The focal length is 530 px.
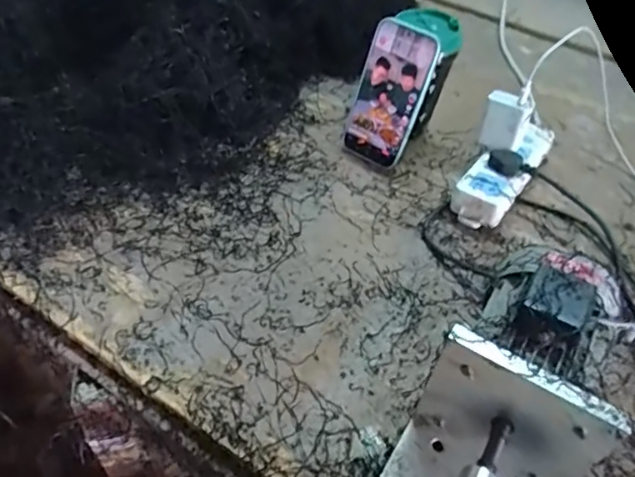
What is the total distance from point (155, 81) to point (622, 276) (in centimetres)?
55.7

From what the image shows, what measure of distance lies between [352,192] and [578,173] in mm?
299

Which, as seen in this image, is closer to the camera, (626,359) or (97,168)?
(626,359)

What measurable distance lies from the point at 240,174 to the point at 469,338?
14.26 inches

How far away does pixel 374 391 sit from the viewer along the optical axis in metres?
0.446

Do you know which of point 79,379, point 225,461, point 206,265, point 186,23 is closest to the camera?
point 225,461

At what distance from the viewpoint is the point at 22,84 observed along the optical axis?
24.62 inches

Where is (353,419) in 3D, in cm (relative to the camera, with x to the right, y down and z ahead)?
(2.9, 14.5, 42.7)

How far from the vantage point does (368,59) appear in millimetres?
614

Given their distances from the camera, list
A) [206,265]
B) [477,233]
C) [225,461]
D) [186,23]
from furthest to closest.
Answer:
[186,23]
[477,233]
[206,265]
[225,461]

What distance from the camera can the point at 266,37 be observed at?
2.328 feet

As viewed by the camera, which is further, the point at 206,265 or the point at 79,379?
the point at 206,265

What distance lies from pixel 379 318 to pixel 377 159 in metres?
0.234

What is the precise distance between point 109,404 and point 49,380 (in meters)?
0.940

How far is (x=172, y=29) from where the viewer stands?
0.637 m

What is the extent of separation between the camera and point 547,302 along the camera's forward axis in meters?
0.356

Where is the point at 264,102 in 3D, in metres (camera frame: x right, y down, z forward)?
(-0.068, -0.175, 0.690)

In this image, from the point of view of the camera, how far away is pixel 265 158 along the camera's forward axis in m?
0.643

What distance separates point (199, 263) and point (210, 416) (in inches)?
6.22

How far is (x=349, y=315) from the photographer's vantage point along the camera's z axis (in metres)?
0.498

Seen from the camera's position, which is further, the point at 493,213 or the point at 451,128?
the point at 451,128

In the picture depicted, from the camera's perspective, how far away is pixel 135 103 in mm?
598

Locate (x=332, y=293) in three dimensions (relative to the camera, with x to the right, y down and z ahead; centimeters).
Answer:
(1.5, 5.3, 51.5)
